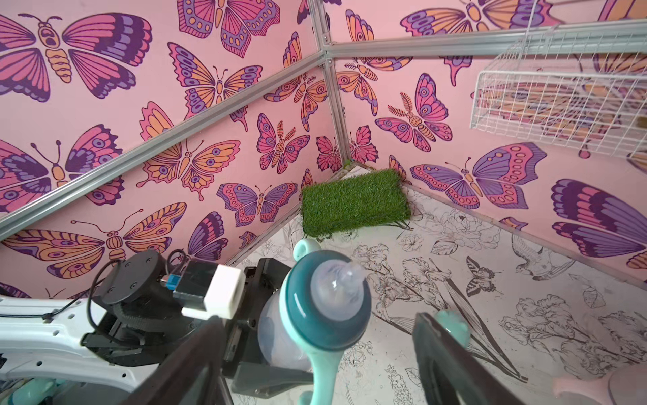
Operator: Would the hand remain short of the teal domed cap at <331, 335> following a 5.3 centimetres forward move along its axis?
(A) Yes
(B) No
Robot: (B)
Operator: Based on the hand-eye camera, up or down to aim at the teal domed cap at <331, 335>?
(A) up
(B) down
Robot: (B)
